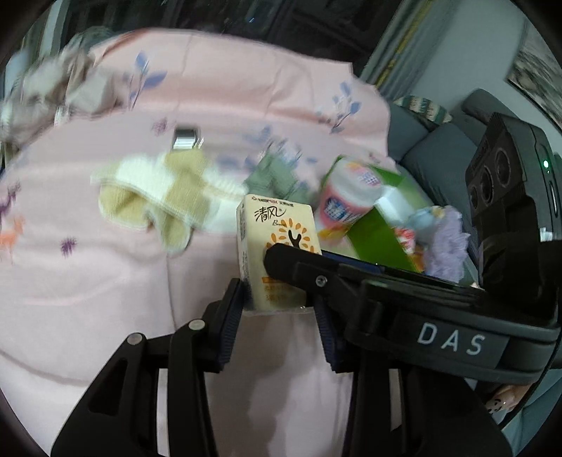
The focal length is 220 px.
Of the spot at column 230, row 230 and the spot at column 376, row 397, the one nearer the lens is the spot at column 376, row 397.
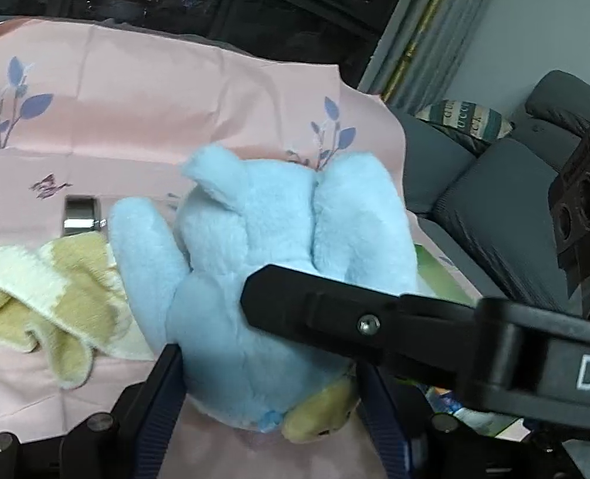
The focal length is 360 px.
Of the spot at column 370, row 471 and the spot at column 171, row 323, the one nearer the lens is the spot at column 171, row 323.
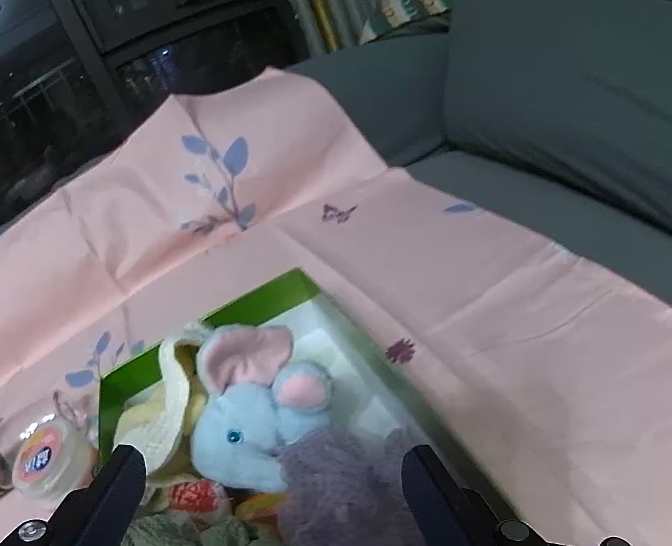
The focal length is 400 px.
Of the spot at column 426, row 104 and the spot at column 537, row 131, the one nearer the lens is the spot at column 537, row 131.
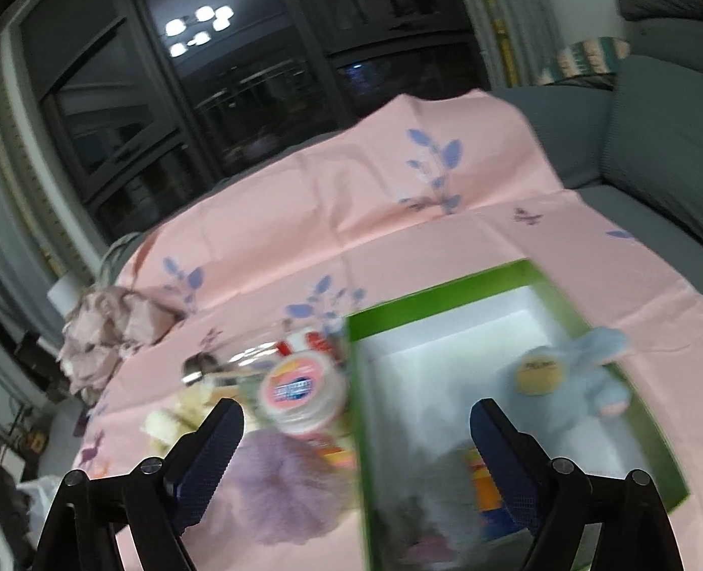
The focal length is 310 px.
Of the spot at column 388, row 90 and the spot at column 199, row 247, the one nearer the lens is the spot at column 199, row 247.
